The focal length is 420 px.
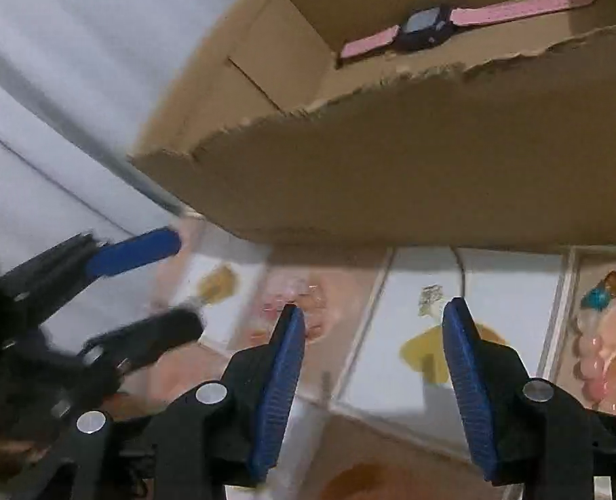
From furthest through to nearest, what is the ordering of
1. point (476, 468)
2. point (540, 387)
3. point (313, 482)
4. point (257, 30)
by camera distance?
point (257, 30)
point (313, 482)
point (476, 468)
point (540, 387)

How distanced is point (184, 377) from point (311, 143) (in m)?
0.220

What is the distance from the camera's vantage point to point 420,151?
13.5 cm

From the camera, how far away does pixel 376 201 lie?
0.182 metres

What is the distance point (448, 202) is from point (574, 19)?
0.598 feet

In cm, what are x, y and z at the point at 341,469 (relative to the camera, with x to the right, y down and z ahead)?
(1.3, 10.8, 18.4)

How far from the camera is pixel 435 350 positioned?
0.184 metres

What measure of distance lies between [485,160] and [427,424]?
11.6 cm

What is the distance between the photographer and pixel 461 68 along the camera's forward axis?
9.4 cm

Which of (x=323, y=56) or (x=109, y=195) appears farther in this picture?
(x=109, y=195)

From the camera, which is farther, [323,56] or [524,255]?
[323,56]

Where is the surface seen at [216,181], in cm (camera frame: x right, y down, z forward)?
(-5.0, -3.6, 21.8)

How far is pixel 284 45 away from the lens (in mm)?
338

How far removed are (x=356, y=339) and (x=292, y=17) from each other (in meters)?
0.293

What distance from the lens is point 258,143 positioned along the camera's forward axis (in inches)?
6.50

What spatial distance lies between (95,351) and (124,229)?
1.248 metres

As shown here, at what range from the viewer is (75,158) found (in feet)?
3.724

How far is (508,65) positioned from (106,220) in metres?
1.354

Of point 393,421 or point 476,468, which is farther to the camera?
point 393,421

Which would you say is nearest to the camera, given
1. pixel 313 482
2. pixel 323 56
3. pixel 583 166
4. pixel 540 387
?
pixel 540 387

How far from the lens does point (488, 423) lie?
6.9cm

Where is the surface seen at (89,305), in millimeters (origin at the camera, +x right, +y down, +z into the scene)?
(-710, 190, 1209)

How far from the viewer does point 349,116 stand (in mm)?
130
